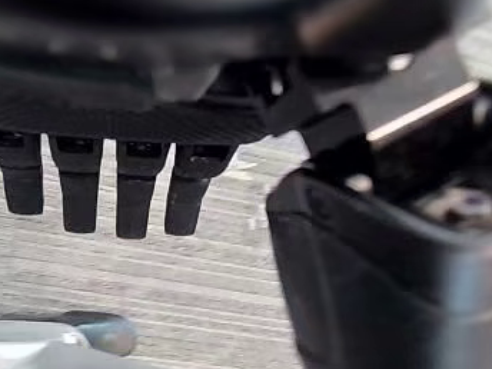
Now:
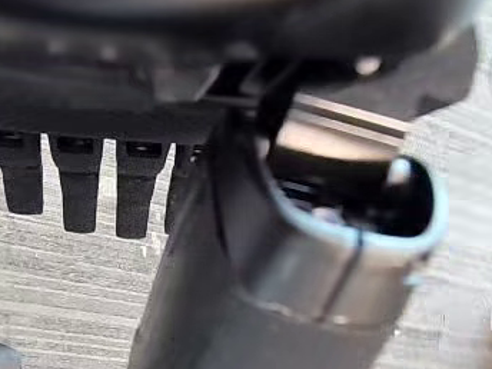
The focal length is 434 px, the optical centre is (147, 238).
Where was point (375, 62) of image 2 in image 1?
on the gripper
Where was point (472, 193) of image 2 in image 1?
out of view
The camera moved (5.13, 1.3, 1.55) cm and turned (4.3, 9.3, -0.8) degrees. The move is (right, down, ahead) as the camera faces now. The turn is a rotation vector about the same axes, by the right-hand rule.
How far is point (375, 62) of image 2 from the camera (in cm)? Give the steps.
Match in image 1: it moves with the camera, so can't triangulate
Estimated depth ≈ 5.0 cm
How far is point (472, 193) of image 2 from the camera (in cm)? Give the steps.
Match in image 1: out of view, so can't triangulate
Estimated depth ≈ 91.9 cm
